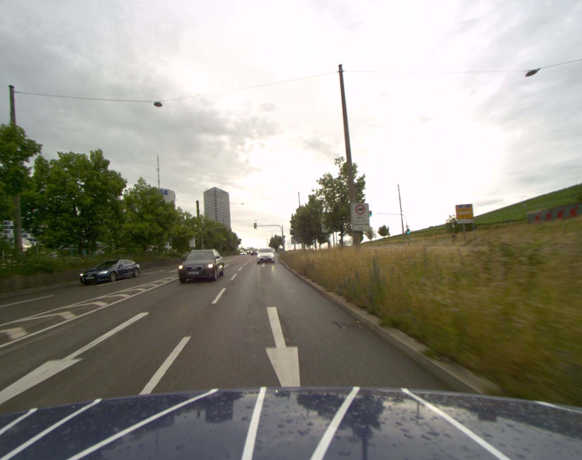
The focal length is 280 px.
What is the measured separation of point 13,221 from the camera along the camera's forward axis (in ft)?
48.8

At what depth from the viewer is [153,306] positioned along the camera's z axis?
7.91 metres

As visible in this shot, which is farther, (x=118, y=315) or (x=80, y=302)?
(x=80, y=302)

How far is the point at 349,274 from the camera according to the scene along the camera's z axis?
9492 mm

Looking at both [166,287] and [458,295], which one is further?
[166,287]

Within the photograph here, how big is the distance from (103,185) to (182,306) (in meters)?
18.2

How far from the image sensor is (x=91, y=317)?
6.74m

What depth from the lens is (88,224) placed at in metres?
19.5

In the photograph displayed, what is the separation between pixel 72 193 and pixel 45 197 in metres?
1.62

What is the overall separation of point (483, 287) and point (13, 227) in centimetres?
2285

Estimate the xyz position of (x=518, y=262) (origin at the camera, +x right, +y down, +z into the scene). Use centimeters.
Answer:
(455, 69, 605)

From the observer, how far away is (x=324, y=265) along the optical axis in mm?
12839

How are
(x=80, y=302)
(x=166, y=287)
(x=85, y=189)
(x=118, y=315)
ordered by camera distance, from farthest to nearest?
(x=85, y=189), (x=166, y=287), (x=80, y=302), (x=118, y=315)

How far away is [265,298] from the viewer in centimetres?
885

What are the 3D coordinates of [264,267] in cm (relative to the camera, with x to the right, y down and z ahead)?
(-217, 298, 2126)

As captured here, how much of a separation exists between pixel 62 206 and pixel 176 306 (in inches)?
685

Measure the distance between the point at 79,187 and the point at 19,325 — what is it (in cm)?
2051

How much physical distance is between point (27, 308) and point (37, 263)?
8.79 meters

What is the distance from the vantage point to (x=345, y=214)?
21845mm

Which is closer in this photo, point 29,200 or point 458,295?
point 458,295

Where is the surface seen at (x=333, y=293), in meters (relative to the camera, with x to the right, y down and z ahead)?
(1.15, 1.81, 7.77)

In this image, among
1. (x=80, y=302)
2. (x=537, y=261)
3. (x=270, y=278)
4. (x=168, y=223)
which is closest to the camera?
(x=537, y=261)

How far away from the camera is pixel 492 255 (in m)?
6.65
